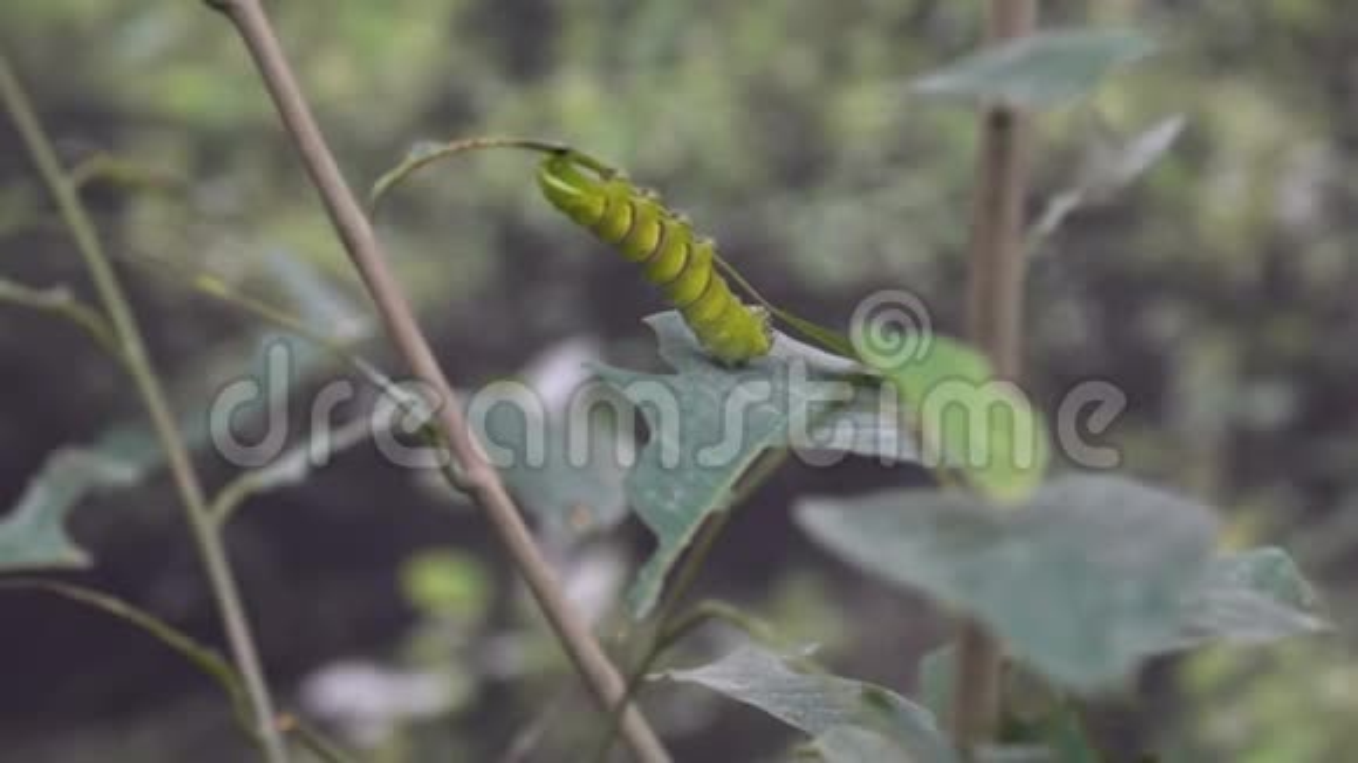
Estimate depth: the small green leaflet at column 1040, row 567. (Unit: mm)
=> 509 mm
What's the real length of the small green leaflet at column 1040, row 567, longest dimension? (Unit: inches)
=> 3.1 in
